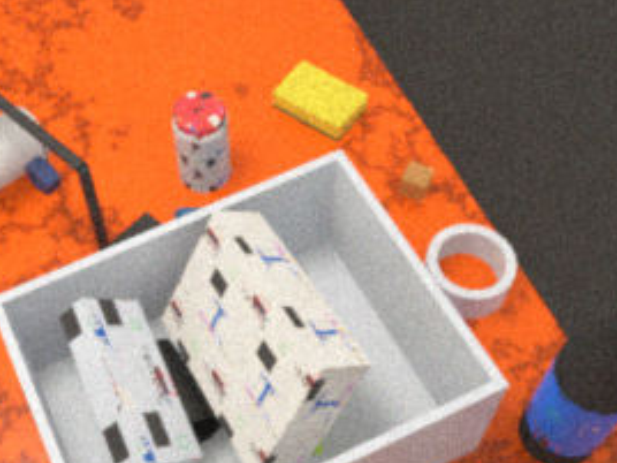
<question>How much distance lies between the spot at pixel 334,252 and the spot at pixel 498,217, point to point? (Unit: centimeters)</question>
<answer>117.8cm.</answer>
<question>Compute the depth of the spot at pixel 498,217 in camera coordinates. (Unit: centimeters)</question>
<answer>225.9cm.</answer>
<question>Which of the box at 130,388 and the jar at 201,141 is at the front, depth-wise?</question>
<answer>The box.</answer>
<question>I want to know how far the spot at pixel 526,236 is from the camera. (Unit: centimeters)</question>
<answer>223.5cm.</answer>
<question>The spot at pixel 215,104 and the jar at 201,141: distance? (Unit: centimeters)</question>
<answer>4.7cm.</answer>
<question>The spot at pixel 334,252 further away than the spot at pixel 475,54? Reply YES or NO.</question>
<answer>NO.</answer>
<question>does the spot at pixel 215,104 sit closer to the lens than the spot at pixel 482,187 does
Reply YES or NO.</question>
<answer>YES.</answer>
<question>Guess how far the spot at pixel 183,286 is from the lens. (Unit: centimeters)</question>
<answer>99.6cm.</answer>
